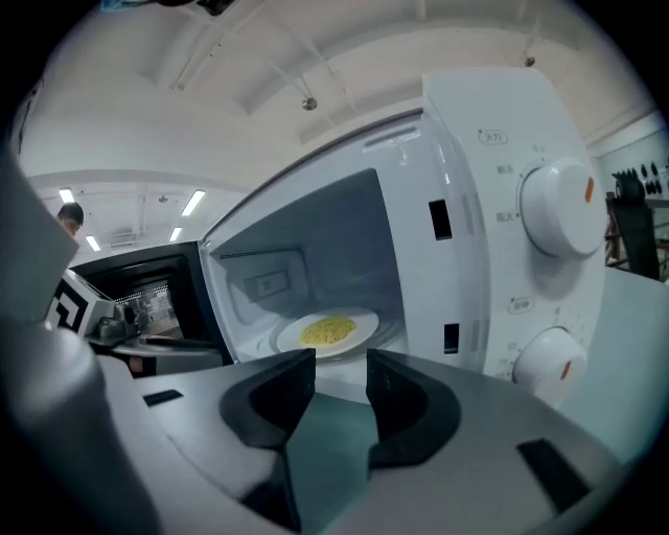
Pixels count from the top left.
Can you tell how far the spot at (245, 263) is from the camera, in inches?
Approximately 11.7 inches.
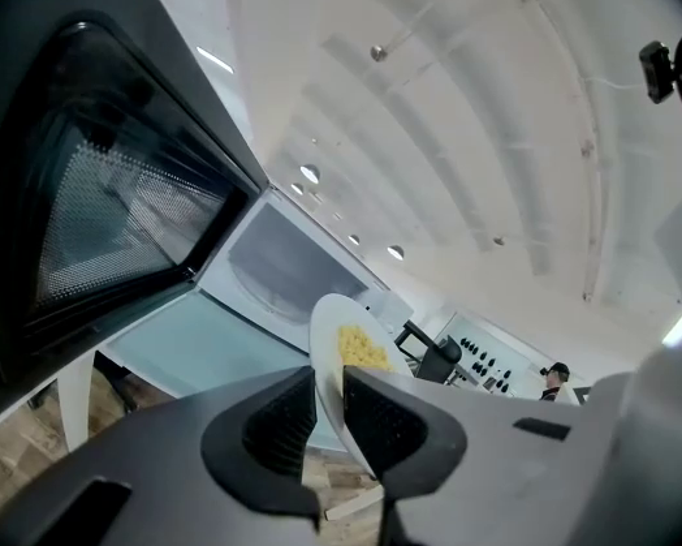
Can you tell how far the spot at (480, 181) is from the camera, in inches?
Approximately 112.2 inches.
